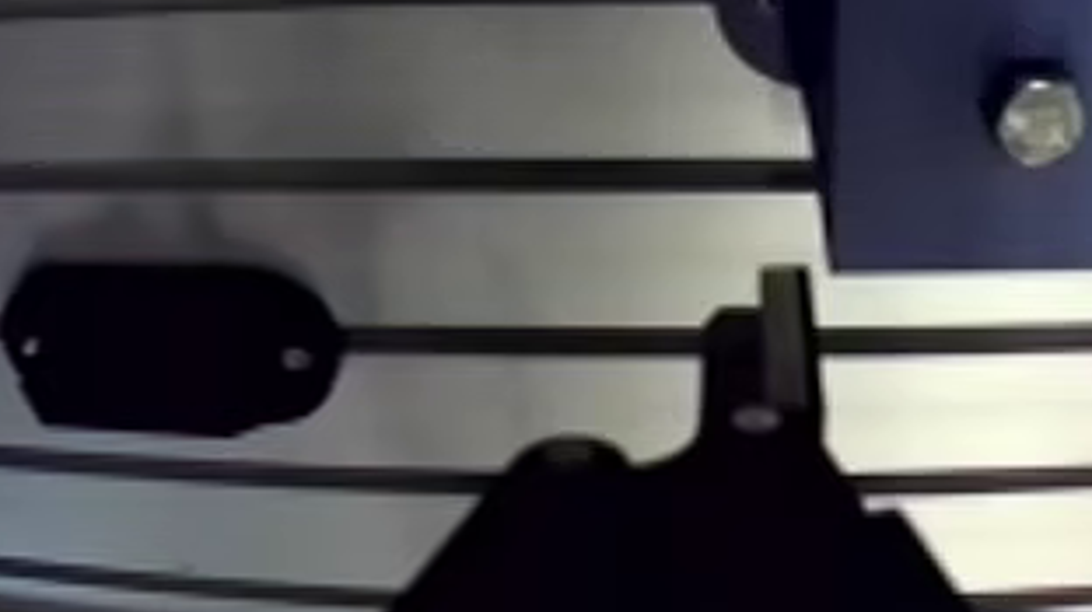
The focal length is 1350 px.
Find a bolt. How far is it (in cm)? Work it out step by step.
Position in the image: (1041, 110)
Edges: (1039, 75), (1039, 166)
Apparent size = 166 - 75 = 91 px
Actual size ~ 1.7 cm
Distance = focal length * actual size / apparent size = 1350 * 1.7 / 91 = 25.2 cm
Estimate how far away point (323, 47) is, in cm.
31.7
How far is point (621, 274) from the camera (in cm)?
34.7
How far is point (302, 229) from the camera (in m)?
0.341
